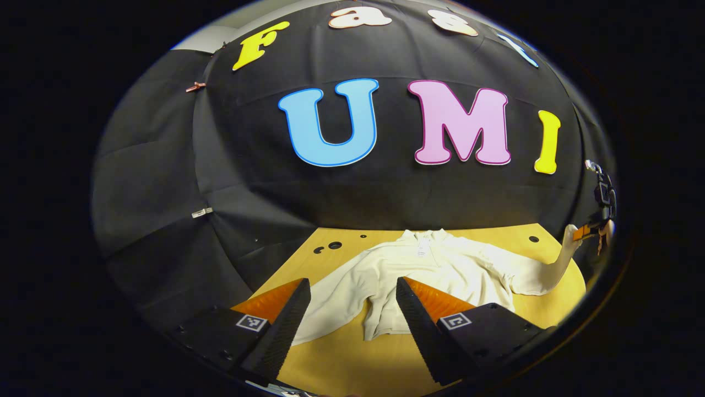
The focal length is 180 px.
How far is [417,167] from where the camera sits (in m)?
0.525

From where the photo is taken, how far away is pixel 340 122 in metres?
0.492

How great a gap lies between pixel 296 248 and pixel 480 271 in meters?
0.781

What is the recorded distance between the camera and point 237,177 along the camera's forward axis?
0.658m

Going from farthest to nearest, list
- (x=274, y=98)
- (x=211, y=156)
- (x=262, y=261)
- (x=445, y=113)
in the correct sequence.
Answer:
1. (x=262, y=261)
2. (x=211, y=156)
3. (x=274, y=98)
4. (x=445, y=113)

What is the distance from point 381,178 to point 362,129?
0.626 ft

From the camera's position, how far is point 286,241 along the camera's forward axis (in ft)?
2.612

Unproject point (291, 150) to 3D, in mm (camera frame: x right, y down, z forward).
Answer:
(-215, -211, 581)

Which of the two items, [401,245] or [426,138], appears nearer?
[426,138]

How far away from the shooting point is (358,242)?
0.670 m

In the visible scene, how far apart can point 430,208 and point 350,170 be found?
0.328 m

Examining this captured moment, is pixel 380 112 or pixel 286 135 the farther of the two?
pixel 286 135

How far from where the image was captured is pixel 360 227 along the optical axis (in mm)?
749

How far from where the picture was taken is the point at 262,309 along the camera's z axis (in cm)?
8.4

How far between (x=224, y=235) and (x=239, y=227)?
8.9 cm

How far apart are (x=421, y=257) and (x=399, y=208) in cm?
21.6

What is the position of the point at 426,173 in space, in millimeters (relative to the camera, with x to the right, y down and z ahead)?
(243, -106, 528)

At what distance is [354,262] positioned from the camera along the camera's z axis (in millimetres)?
555

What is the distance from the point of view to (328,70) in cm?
41.4

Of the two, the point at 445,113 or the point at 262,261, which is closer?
the point at 445,113

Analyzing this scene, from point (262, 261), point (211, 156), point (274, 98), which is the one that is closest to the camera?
point (274, 98)

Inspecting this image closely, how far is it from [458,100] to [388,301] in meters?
0.661

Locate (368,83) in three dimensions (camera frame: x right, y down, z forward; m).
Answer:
(0.050, -0.405, 0.414)
